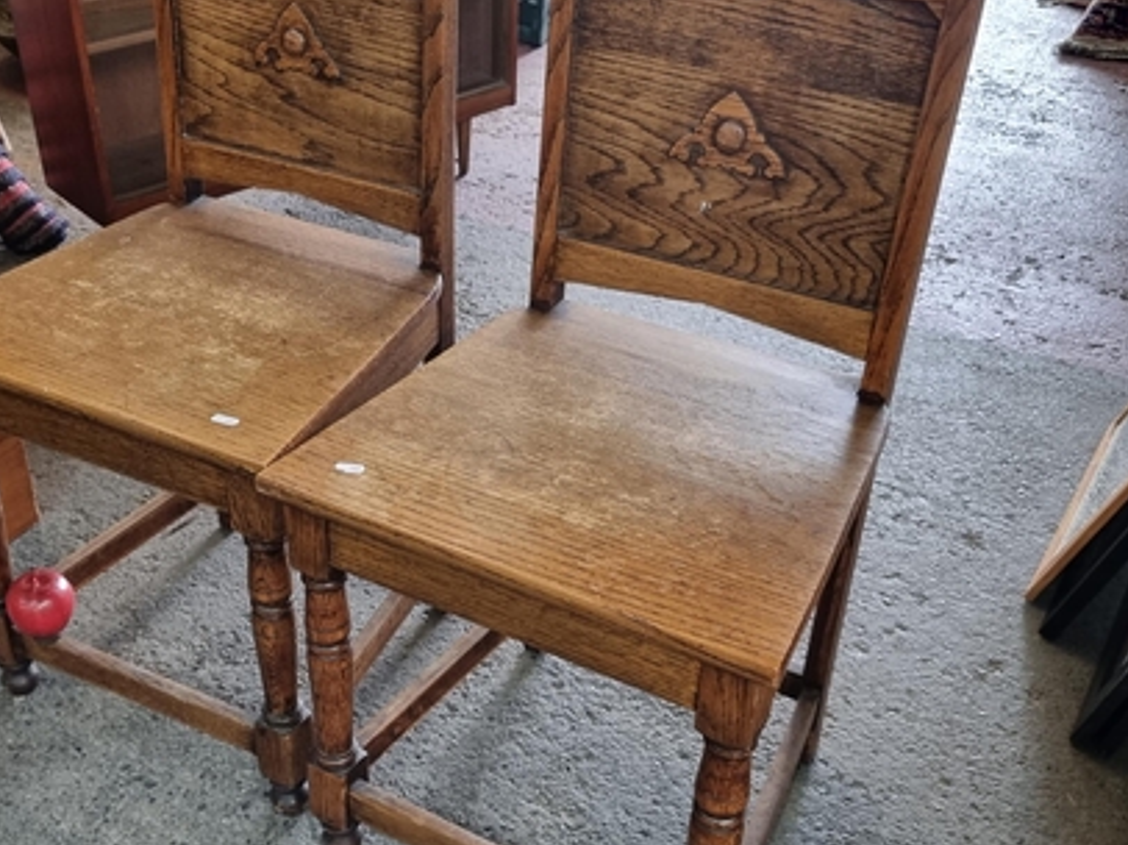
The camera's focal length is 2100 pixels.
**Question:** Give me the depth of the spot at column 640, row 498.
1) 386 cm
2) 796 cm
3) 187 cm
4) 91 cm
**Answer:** 3

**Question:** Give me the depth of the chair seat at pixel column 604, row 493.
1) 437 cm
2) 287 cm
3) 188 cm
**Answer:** 3

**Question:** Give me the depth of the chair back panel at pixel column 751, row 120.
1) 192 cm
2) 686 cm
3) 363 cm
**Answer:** 1

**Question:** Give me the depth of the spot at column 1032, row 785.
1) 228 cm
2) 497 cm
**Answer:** 1

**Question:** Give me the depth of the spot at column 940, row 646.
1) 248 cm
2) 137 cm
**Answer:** 1

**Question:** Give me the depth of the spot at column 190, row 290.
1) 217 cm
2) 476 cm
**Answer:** 1

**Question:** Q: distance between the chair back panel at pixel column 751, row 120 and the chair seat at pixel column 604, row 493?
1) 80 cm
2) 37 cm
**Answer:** 2

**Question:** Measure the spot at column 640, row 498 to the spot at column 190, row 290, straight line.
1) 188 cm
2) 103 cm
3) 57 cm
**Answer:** 3

